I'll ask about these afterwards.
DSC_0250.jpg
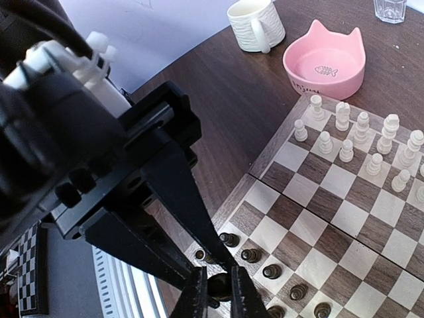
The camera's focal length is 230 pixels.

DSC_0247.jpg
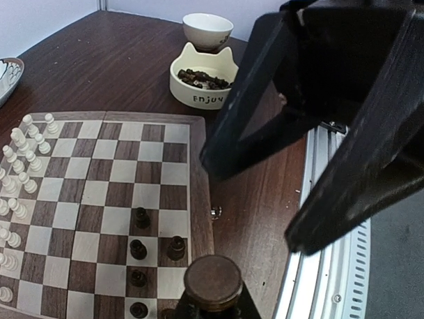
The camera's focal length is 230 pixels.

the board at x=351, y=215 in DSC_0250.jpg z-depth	19 cm
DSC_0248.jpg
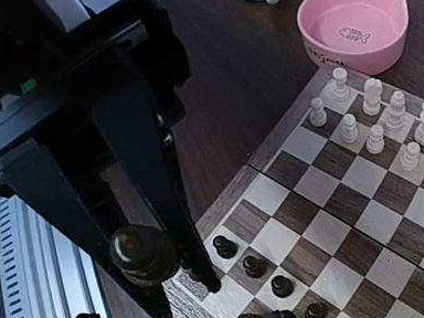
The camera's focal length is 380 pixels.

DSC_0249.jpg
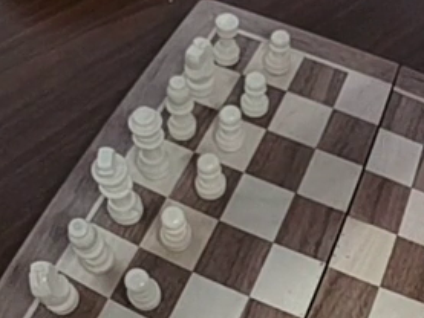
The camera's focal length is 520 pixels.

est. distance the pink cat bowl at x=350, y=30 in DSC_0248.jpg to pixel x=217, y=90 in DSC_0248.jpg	17 cm
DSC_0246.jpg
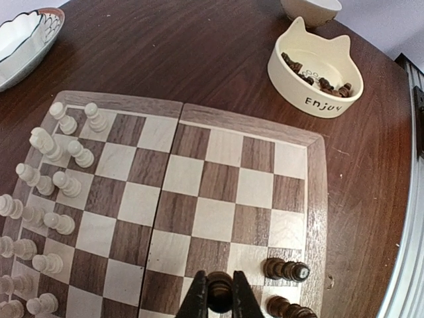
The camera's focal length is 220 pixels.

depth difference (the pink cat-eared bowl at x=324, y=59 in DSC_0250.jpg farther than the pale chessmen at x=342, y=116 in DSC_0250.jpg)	10 cm
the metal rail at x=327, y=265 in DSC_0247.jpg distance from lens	25 cm
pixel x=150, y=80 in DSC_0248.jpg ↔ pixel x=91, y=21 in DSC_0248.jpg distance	3 cm
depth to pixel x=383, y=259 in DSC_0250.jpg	15 cm
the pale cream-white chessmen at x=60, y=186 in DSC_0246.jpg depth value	14 cm
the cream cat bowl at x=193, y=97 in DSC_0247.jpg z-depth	36 cm
